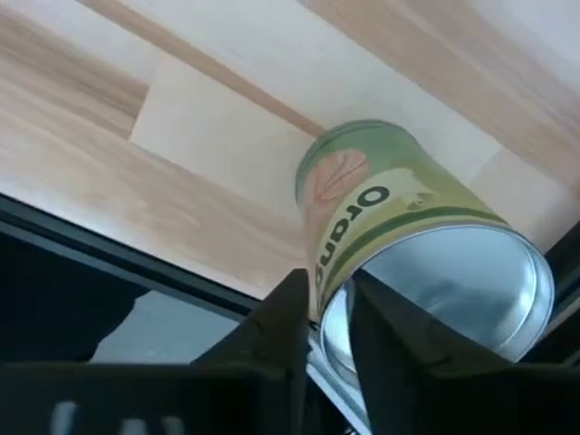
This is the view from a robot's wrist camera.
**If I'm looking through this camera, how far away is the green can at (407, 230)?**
Around 97 millimeters.

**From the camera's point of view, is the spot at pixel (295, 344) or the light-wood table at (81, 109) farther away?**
the light-wood table at (81, 109)

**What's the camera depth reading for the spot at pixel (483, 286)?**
Depth: 108 millimeters.

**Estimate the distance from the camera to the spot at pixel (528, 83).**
The camera is 177 millimeters from the spot at pixel (528, 83).

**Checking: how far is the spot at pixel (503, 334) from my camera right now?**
Approximately 112 millimeters.

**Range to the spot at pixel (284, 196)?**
203 millimeters or so.

